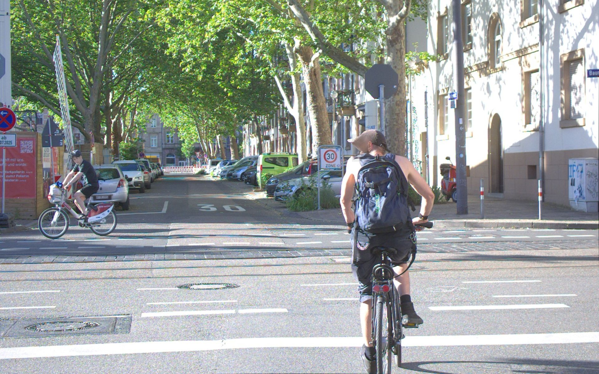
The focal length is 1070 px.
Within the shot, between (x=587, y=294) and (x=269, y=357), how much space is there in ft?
17.6

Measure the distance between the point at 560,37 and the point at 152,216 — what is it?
1273 cm

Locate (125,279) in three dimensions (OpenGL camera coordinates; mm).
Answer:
(-2363, -1315, -14659)

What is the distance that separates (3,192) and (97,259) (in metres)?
13.4

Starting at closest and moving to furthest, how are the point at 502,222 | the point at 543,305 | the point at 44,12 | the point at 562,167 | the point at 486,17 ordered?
the point at 543,305 < the point at 502,222 < the point at 562,167 < the point at 486,17 < the point at 44,12

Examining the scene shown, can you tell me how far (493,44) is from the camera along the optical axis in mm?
36934

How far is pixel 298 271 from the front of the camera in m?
15.5

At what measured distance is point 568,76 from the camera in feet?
98.0

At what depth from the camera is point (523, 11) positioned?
110 ft

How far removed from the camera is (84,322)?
35.1 ft

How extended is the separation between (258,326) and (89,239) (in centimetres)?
1329

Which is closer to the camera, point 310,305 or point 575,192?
point 310,305

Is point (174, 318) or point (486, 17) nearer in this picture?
point (174, 318)

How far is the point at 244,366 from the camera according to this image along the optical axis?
26.7 ft

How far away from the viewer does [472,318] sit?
10794mm

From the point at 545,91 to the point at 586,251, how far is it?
14.6m

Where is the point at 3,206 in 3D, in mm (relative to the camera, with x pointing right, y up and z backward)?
(-8368, -661, -30402)

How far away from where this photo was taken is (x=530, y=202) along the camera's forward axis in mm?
31897

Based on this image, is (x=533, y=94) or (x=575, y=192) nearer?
(x=575, y=192)

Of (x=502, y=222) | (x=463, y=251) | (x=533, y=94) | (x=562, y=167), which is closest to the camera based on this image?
(x=463, y=251)

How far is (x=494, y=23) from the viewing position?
36857mm

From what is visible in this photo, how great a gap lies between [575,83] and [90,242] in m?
14.7

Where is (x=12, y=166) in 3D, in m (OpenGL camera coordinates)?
(-8.13, 0.48, -30.53)
